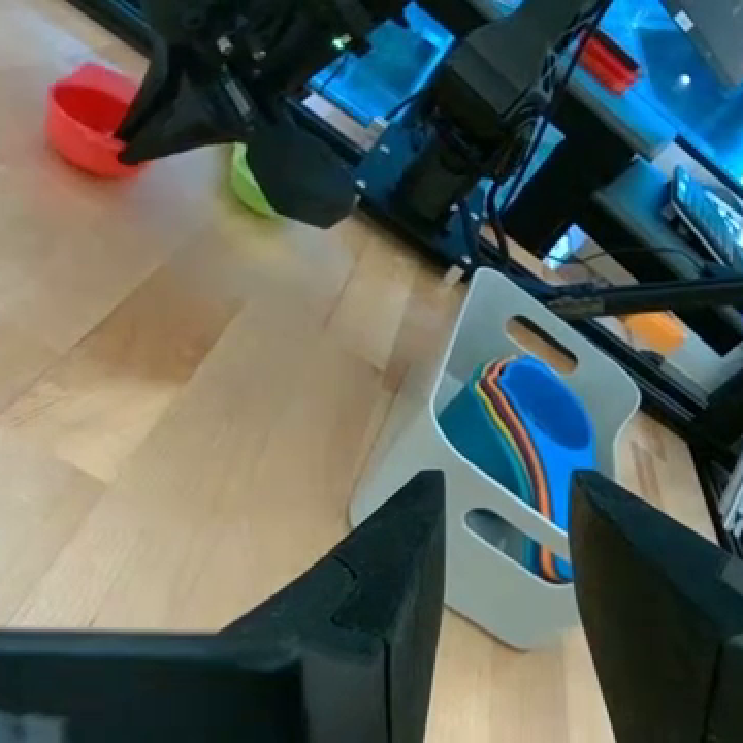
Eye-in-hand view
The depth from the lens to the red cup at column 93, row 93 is 38 cm.
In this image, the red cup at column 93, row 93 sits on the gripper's left.
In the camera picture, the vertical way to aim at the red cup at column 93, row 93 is up.
